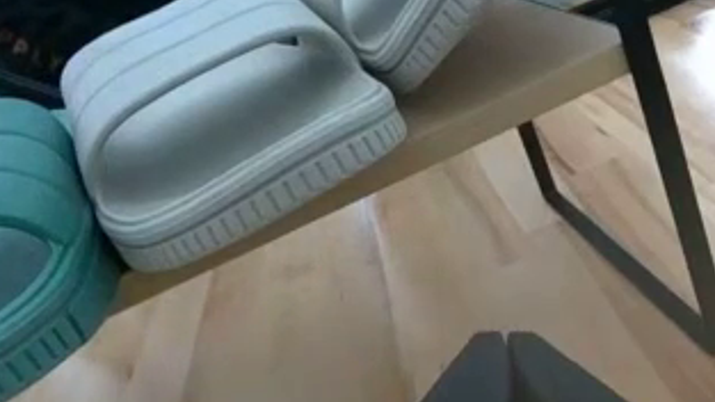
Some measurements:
Along the viewing direction, how far away is the spot at (585, 108)? (in cm) Answer in JSON.
=> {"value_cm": 58.2}
Along the viewing direction, how far away is the spot at (496, 21)? (in cm) Answer in JSON.
=> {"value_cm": 32.5}
Along the viewing direction, how far away is the spot at (713, 302)? (in cm) Answer in JSON.
=> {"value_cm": 29.2}
Along the viewing direction, how far away is the spot at (39, 304)? (in cm) Answer in JSON.
=> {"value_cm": 20.6}
Along the viewing direction, how far away is the spot at (421, 224)? (in cm) Answer in JSON.
=> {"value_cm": 53.0}
